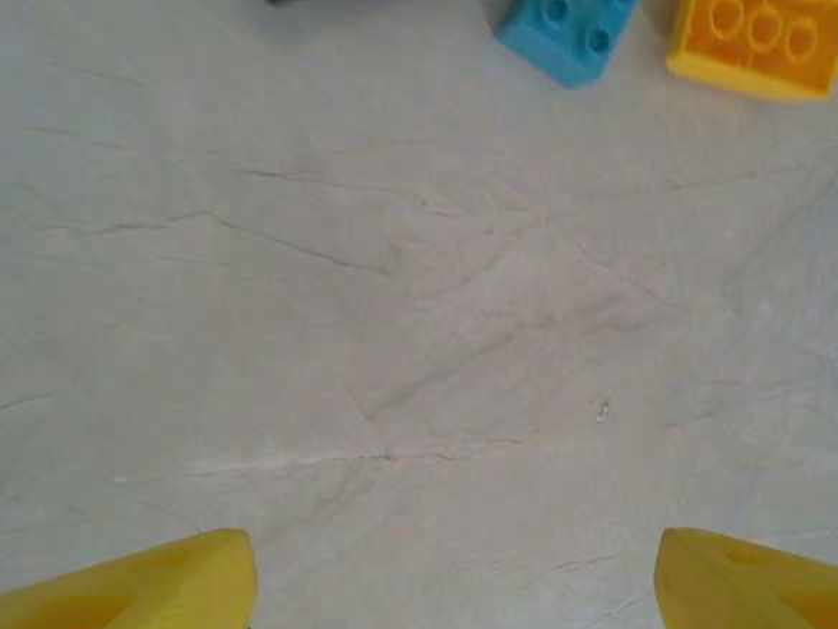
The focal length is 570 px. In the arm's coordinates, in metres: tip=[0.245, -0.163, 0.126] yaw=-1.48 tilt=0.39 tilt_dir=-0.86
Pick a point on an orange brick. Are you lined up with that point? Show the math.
Orange brick: pixel (756, 42)
Going straight down, the gripper lands at: (351, 378)
Error right in the picture ≈ 0.136 m
Error up in the picture ≈ 0.110 m
Picture right, in the arm's axes = (cos(yaw), sin(yaw)) = (cos(-1.48), sin(-1.48)) = (0.091, -0.996)
Picture up, in the arm's axes = (-sin(yaw), cos(yaw)) = (0.996, 0.091)
Move = error right * picture right + error up * picture up = 0.136 * (0.091, -0.996) + 0.110 * (0.996, 0.091) = (0.122, -0.125) m
New position = tip + move = (0.245, -0.163) + (0.122, -0.125) = (0.367, -0.288) m
Length of the move = sqrt(0.122^2 + (-0.125)^2) = 0.175 m
Lined up (within 0.02 m)? 0.175 >= 0.02, so no
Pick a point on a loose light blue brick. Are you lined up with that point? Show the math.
Loose light blue brick: pixel (567, 29)
Going straight down, the gripper lands at: (351, 378)
Error right in the picture ≈ 0.065 m
Error up in the picture ≈ 0.109 m
Picture right, in the arm's axes = (cos(yaw), sin(yaw)) = (cos(-1.48), sin(-1.48)) = (0.091, -0.996)
Picture up, in the arm's axes = (-sin(yaw), cos(yaw)) = (0.996, 0.091)
Move = error right * picture right + error up * picture up = 0.065 * (0.091, -0.996) + 0.109 * (0.996, 0.091) = (0.114, -0.055) m
New position = tip + move = (0.245, -0.163) + (0.114, -0.055) = (0.359, -0.218) m
Length of the move = sqrt(0.114^2 + (-0.055)^2) = 0.127 m
Lined up (within 0.02 m)? 0.127 >= 0.02, so no
